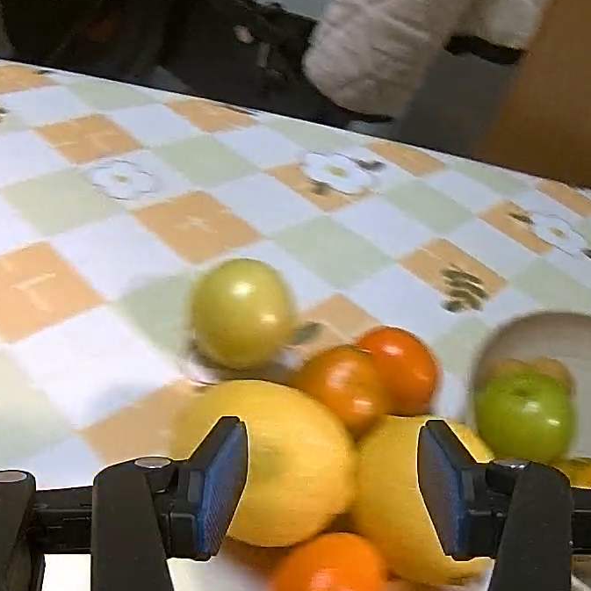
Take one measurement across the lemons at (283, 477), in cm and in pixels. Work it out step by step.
True span ≈ 6.2 cm
Opposite edges: (215, 384), (323, 531)
Span in pixels = √((323 − 215)² + (531 − 384)²) = 182 px
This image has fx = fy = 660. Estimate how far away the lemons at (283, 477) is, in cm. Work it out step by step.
Depth = focal length × true span ÷ span in pixels = 660 × 6.2 ÷ 182 = 22.5 cm
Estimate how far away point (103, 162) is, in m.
0.392
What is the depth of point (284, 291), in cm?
28.6
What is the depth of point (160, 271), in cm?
33.2
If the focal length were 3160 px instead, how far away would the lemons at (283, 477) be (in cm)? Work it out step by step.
Depth = focal length × true span ÷ span in pixels = 3160 × 6.2 ÷ 182 = 107.6 cm
